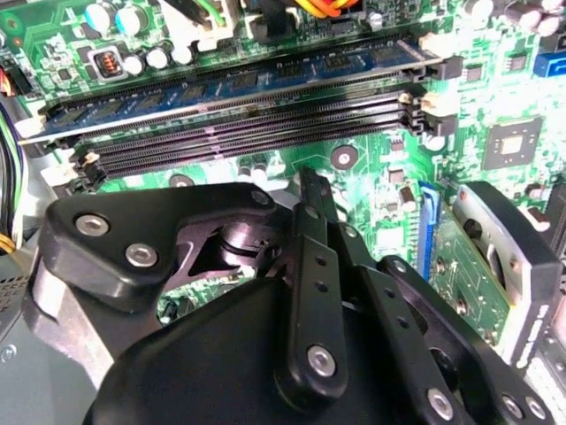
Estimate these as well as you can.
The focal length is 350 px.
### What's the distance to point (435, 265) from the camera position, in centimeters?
16.8cm

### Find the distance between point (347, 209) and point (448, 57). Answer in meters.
0.083m

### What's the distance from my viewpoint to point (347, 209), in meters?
0.172m

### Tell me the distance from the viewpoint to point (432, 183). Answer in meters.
0.162m

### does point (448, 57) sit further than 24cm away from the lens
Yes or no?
No

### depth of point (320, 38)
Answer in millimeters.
125mm

